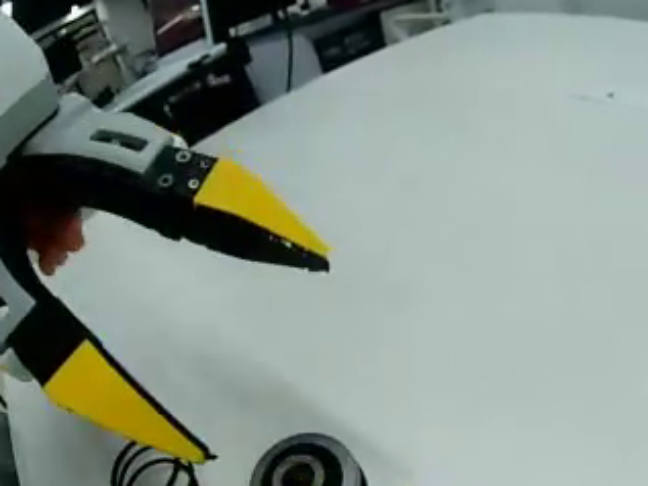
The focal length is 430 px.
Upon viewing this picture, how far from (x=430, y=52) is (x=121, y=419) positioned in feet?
2.433

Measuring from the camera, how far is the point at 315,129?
0.493m

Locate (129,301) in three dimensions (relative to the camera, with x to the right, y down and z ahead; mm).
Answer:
(-153, 43, 314)

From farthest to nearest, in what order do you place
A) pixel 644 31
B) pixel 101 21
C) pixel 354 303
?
pixel 101 21, pixel 644 31, pixel 354 303

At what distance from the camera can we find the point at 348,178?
1.181ft

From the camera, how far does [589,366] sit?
15.4cm

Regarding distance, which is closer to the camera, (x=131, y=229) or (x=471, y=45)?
(x=131, y=229)

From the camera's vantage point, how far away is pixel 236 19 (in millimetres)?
2397

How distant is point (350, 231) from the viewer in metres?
0.293

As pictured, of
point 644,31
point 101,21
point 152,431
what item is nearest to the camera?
point 152,431

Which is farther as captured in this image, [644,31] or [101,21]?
[101,21]

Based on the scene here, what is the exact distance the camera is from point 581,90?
0.395m

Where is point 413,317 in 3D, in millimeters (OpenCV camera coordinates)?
(45, 38, 213)

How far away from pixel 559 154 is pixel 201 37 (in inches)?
22.13

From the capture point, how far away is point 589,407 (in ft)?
0.457

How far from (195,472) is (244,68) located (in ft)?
2.426

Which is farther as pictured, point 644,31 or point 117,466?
point 644,31

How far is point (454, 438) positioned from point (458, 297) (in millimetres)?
81

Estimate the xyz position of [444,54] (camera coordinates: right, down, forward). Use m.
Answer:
(0.194, -0.319, 0.653)

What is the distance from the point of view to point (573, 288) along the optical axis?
7.54 inches

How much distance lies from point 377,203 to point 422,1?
2.332 m

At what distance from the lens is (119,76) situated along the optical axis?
13.250 ft

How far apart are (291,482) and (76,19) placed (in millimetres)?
5757
